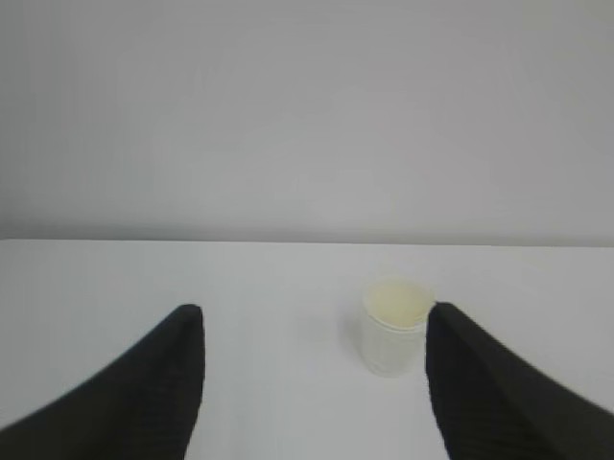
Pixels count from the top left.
Out of pixel column 242, row 275 and pixel column 64, row 234, closest to the camera is pixel column 242, row 275.
For pixel column 507, row 440 versus pixel column 270, row 366, closer to the camera is pixel column 507, row 440.
The distance from the camera to pixel column 251, row 36 comes out to 21 inches.
Pixel column 271, row 180 lies at a distance from pixel column 270, row 366 of about 10 inches.
From the viewpoint of this photo, pixel column 271, row 180 is 25 inches away.
